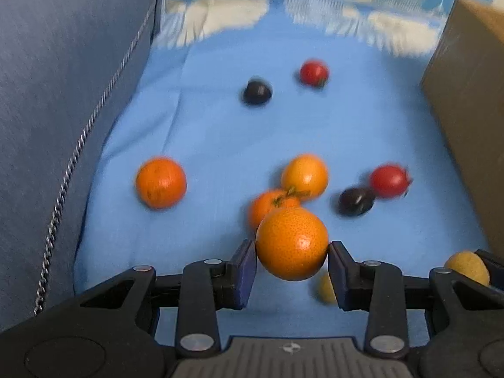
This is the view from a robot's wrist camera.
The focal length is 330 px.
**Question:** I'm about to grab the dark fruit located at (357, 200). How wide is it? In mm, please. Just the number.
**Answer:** 29

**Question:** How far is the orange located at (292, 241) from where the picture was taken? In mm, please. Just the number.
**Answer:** 142

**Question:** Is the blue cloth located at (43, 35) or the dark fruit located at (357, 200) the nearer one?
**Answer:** blue cloth

